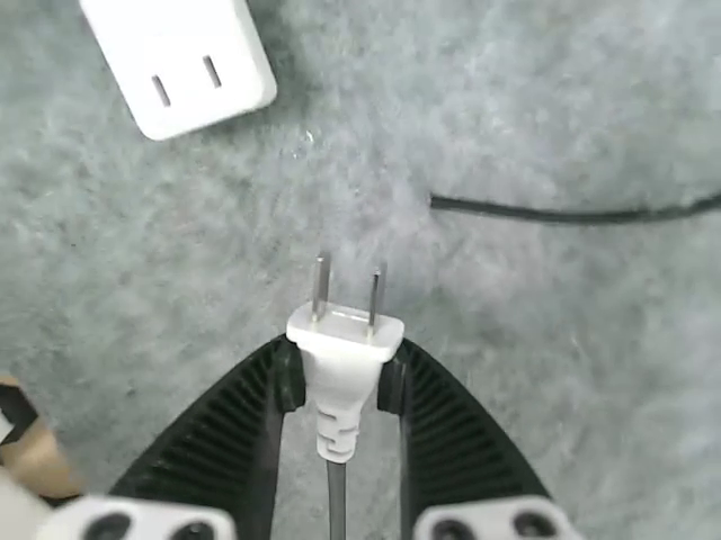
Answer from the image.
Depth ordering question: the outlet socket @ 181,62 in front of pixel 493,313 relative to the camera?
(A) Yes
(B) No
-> A
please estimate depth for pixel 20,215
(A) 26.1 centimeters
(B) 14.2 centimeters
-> B
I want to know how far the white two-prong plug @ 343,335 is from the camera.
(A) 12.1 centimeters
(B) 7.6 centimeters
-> A
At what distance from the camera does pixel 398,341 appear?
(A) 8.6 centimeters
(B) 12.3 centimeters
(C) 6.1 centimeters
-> B
